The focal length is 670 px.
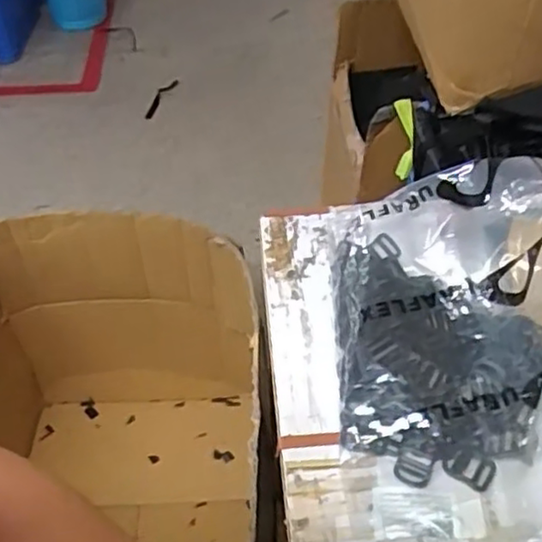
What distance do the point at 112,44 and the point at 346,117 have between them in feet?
4.01

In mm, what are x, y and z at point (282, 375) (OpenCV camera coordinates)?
(10, 86, 553)

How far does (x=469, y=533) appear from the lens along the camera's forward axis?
46.4 cm

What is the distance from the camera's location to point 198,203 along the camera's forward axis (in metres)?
1.76

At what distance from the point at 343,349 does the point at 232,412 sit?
812 millimetres

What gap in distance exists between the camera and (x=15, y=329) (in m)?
1.20

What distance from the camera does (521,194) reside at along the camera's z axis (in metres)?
0.54

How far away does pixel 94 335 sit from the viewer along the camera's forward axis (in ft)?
4.11

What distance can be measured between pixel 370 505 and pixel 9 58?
6.956 ft

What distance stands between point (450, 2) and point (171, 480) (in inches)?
36.98

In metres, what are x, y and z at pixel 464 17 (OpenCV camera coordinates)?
(0.260, -0.341, 0.896)

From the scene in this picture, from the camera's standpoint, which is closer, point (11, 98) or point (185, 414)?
point (185, 414)

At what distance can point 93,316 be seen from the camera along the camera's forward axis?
1217 millimetres

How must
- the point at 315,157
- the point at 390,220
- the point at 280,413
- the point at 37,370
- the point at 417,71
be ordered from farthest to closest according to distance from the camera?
the point at 315,157, the point at 417,71, the point at 37,370, the point at 390,220, the point at 280,413

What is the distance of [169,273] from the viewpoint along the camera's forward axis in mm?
1136

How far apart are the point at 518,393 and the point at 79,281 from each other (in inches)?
32.38

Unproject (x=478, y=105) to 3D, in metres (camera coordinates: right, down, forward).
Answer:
(0.304, -0.243, 0.974)

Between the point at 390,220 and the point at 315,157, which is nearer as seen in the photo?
the point at 390,220

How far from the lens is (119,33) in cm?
227.0

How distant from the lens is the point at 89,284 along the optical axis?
3.780 ft

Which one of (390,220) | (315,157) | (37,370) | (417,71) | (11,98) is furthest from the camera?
(11,98)

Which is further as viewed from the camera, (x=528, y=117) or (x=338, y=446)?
(x=528, y=117)

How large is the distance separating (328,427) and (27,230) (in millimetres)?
675
